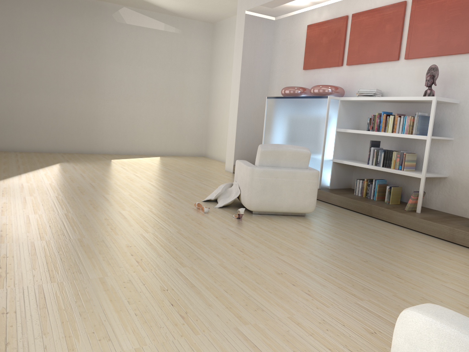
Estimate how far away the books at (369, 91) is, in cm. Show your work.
Edge pixels: (358, 89), (381, 91)
True span ≈ 33.2 cm
Span in pixels = sqrt((381 - 358)^2 + (91 - 89)^2) = 23 px
Focal length ≈ 410 px
Distance from the camera = focal length * true span / span in pixels = 410 * 33.2 / 23 = 591.8 cm
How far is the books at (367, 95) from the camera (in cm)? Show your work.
Edge pixels: (357, 95), (380, 95)
True span ≈ 33.6 cm
Span in pixels = 380 - 357 = 23 px
Distance from the camera = focal length * true span / span in pixels = 410 * 33.6 / 23 = 599.0 cm
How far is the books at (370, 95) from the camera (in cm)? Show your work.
Edge pixels: (356, 94), (381, 94)
True span ≈ 35.8 cm
Span in pixels = 381 - 356 = 25 px
Distance from the camera = focal length * true span / span in pixels = 410 * 35.8 / 25 = 587.1 cm
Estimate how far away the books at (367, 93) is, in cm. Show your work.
Edge pixels: (357, 93), (381, 94)
True span ≈ 35.7 cm
Span in pixels = sqrt((381 - 357)^2 + (94 - 93)^2) = 24 px
Distance from the camera = focal length * true span / span in pixels = 410 * 35.7 / 24 = 609.9 cm
